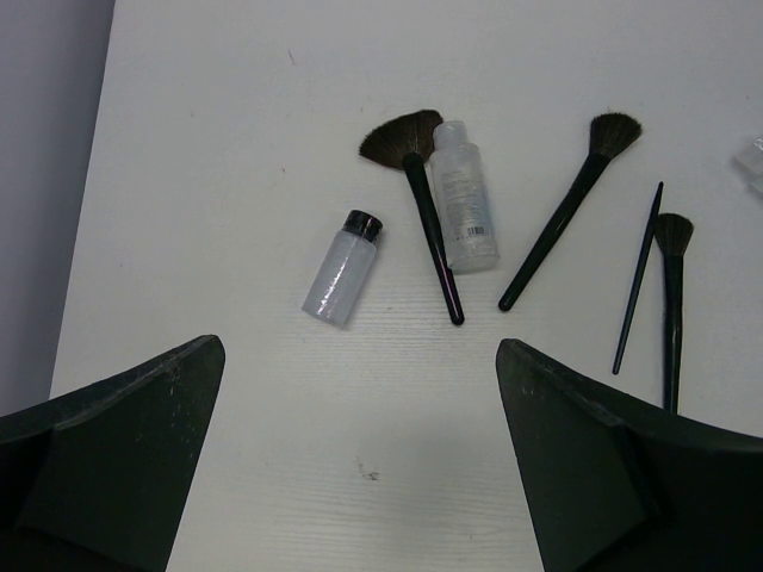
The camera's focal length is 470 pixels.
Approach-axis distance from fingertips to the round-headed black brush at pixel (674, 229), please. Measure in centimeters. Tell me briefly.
18.5 cm from the fingertips.

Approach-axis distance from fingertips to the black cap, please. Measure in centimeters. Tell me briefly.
18.9 cm from the fingertips.

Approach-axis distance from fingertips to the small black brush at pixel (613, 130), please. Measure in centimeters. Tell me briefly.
25.9 cm from the fingertips.

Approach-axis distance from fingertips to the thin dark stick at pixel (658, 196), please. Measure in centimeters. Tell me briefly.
21.4 cm from the fingertips.

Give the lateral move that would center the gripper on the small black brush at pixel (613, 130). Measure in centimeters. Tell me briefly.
Should be 19.5 cm to the right.

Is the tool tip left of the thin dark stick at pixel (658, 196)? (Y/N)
Y.

